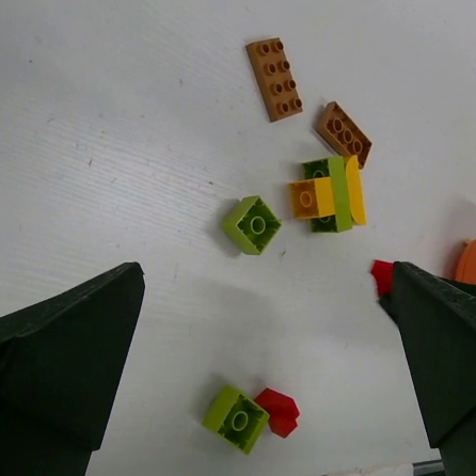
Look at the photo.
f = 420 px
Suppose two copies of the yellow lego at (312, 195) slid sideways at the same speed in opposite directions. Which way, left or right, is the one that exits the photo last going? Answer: Left.
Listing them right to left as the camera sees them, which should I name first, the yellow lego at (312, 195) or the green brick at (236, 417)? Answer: The yellow lego.
